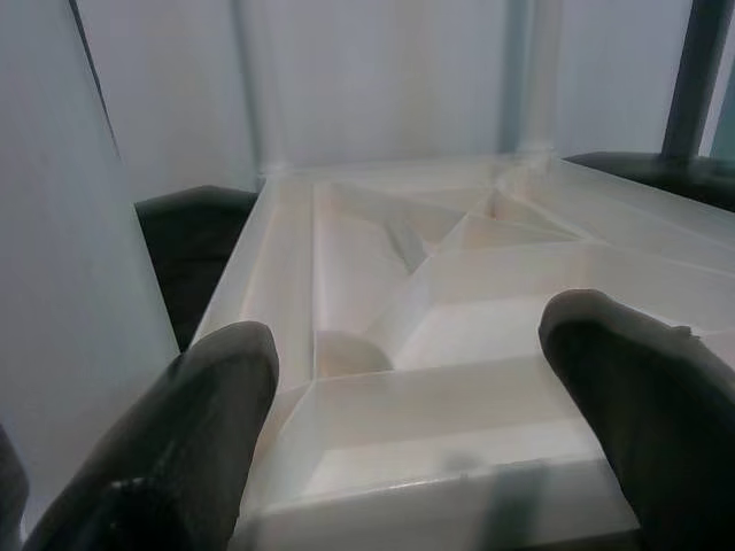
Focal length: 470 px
(1) How far is the spot at pixel (397,132) from where the picture was taken?
a) 39.9 cm
b) 61.0 cm
Solution: b)
(2) What distance is the spot at pixel (562,365) from the camera at?
a) 16.5 cm
b) 9.6 cm
Solution: b)
(3) Distance of the spot at pixel (262,188) from camera < 22 cm?
a) No
b) Yes
Solution: a)
